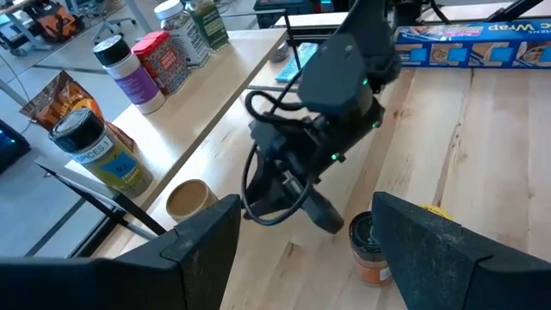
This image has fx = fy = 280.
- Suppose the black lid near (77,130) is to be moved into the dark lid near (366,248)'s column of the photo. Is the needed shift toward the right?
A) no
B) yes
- B
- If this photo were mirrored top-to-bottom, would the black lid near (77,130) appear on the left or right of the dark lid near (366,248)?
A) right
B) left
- B
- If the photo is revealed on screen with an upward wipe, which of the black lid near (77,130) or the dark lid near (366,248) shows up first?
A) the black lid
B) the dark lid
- B
